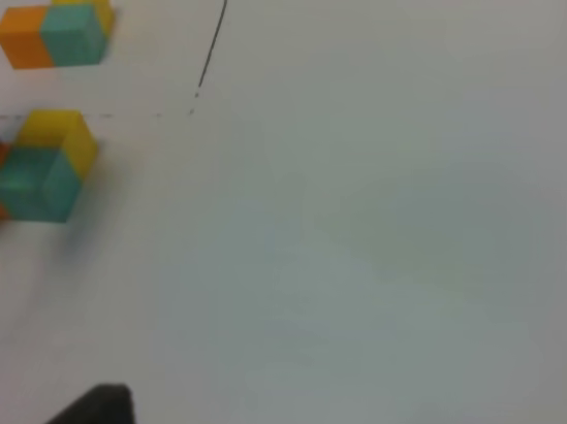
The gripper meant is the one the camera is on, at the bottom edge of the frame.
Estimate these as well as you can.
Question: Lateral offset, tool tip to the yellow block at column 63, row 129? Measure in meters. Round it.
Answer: Left: 0.19 m

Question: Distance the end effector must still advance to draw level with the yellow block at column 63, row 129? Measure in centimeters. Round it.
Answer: 34 cm

